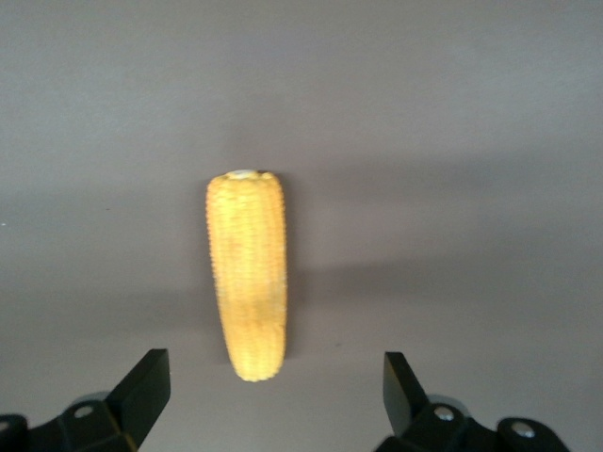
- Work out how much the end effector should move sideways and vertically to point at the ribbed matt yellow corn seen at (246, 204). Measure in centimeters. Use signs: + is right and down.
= [-2.5, -6.6]
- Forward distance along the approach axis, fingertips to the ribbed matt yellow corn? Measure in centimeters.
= 7.5
